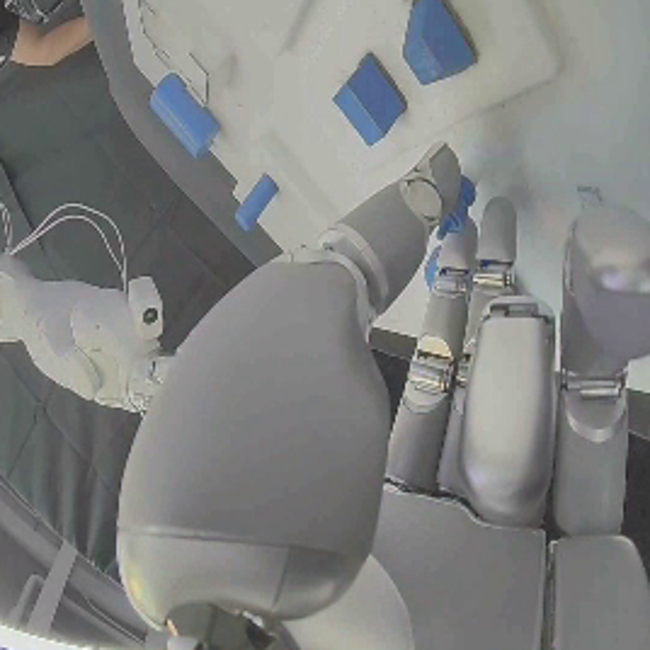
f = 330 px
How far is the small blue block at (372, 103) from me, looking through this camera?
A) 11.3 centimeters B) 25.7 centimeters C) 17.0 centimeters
A) 11.3 centimeters
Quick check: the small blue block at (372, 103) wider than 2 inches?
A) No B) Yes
A) No
